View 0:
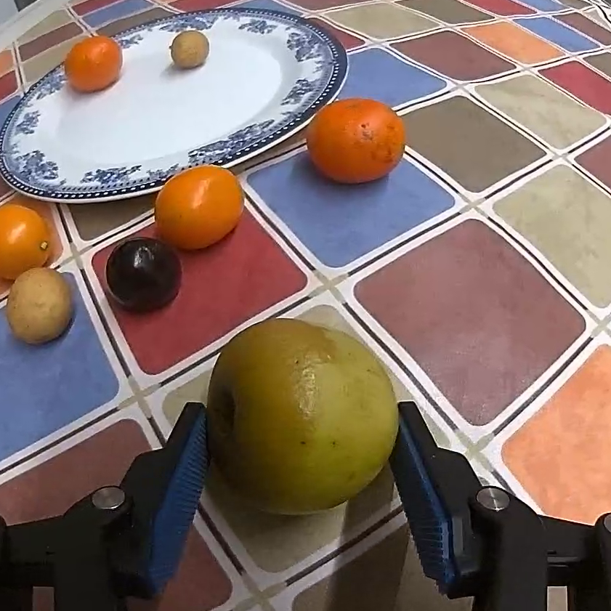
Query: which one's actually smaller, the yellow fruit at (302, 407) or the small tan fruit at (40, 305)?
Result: The small tan fruit.
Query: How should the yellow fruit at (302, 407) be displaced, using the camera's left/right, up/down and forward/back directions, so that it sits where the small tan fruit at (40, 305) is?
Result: Left: 9.2 cm; up: 1.9 cm; forward: 5.1 cm.
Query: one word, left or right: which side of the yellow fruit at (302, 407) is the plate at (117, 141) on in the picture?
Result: Left.
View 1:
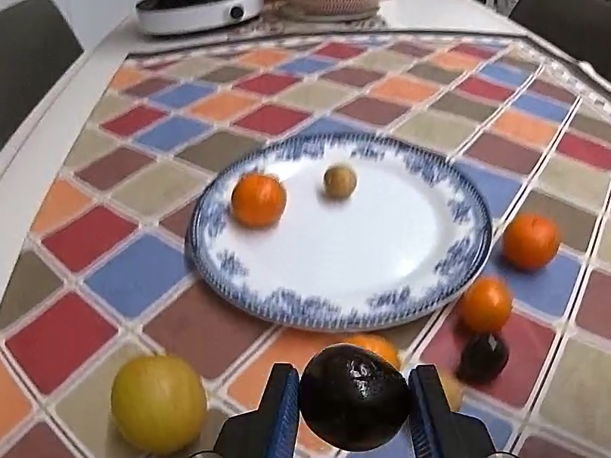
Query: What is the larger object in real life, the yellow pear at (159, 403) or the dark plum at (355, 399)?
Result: The yellow pear.
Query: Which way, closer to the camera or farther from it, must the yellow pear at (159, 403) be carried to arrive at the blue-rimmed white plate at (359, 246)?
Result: Farther.
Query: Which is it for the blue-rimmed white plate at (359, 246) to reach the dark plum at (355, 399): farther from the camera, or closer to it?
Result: Closer.
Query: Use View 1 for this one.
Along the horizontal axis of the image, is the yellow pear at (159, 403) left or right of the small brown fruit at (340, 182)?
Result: Left.
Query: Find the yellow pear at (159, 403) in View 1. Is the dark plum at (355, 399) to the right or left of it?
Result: Right.
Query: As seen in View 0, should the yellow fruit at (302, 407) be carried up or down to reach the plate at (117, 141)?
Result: Up.
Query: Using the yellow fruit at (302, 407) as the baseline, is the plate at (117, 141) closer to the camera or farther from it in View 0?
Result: Farther.
